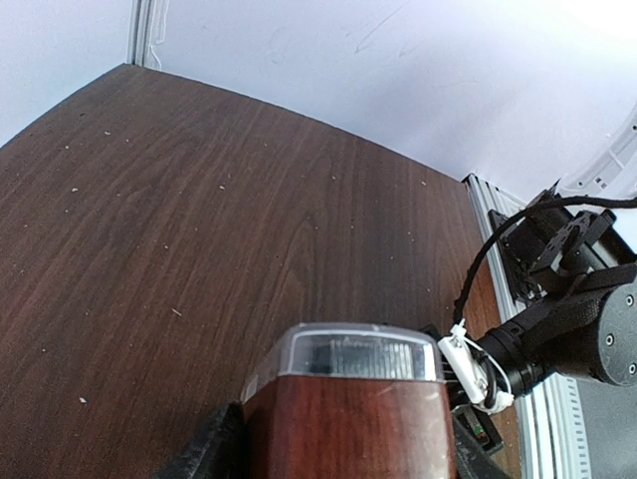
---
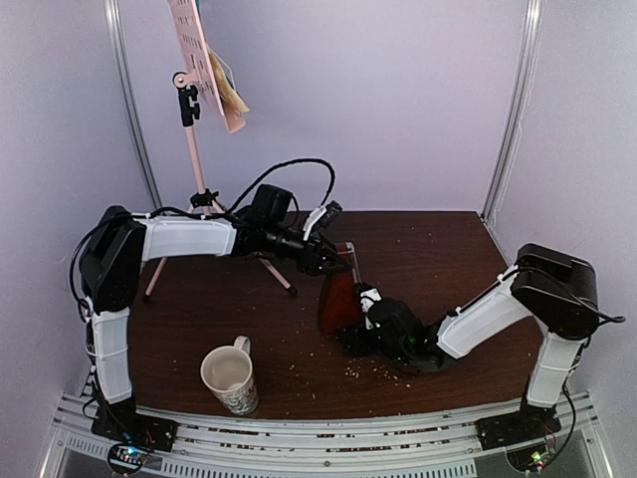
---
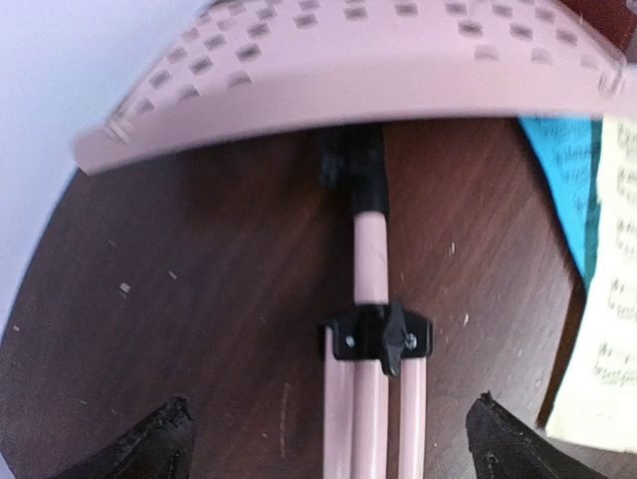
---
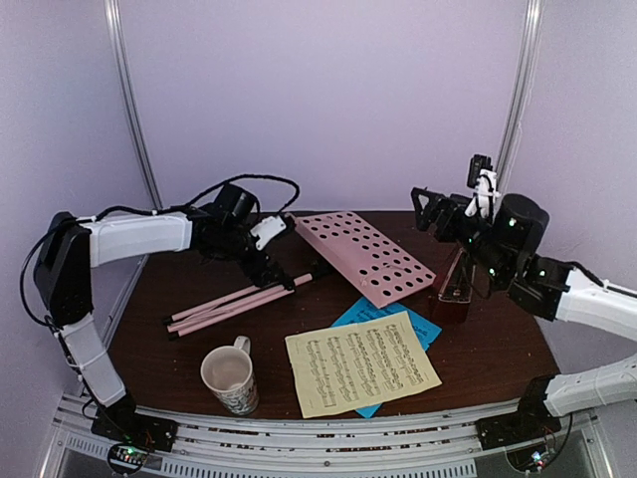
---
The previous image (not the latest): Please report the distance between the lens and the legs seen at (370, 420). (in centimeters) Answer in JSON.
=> {"estimate_cm": 14.1}
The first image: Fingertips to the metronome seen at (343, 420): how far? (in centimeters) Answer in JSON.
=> {"estimate_cm": 4.3}
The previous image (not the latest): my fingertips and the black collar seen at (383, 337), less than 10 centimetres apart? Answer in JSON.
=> {"estimate": true}
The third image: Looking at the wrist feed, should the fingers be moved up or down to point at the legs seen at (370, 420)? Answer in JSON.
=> {"estimate": "down"}
